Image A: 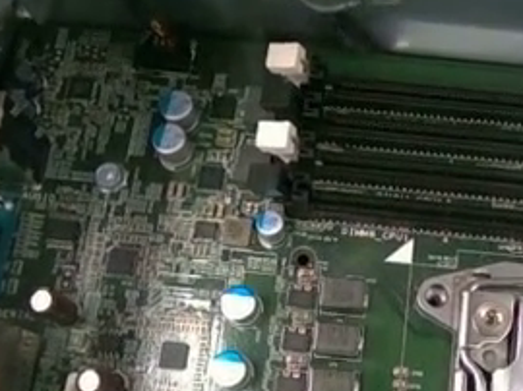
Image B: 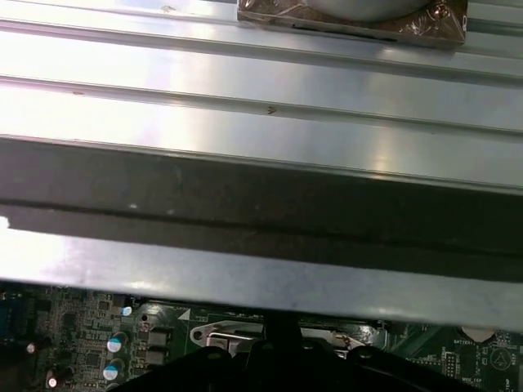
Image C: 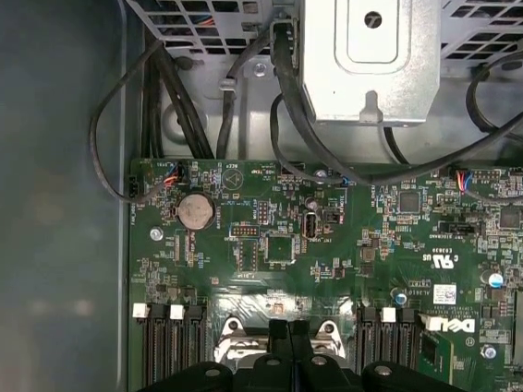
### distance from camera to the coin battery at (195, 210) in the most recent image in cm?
About 20.8cm.

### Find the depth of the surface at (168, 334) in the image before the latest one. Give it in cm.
About 18.4cm.

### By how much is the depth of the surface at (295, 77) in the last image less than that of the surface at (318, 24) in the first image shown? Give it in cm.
5.4cm.

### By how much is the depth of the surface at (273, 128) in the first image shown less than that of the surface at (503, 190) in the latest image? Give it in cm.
3.1cm.

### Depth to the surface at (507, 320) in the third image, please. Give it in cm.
About 20.8cm.

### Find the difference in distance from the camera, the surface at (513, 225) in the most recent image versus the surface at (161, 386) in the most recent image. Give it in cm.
About 10.8cm.

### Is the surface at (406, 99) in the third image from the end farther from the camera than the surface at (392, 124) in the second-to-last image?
Nope.

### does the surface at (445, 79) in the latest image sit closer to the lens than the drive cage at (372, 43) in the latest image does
Nope.

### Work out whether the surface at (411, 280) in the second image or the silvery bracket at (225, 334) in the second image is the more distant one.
The silvery bracket at (225, 334) in the second image.

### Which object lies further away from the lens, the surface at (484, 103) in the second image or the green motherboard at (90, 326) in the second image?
The surface at (484, 103) in the second image.

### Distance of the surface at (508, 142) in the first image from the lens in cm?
About 18.3cm.

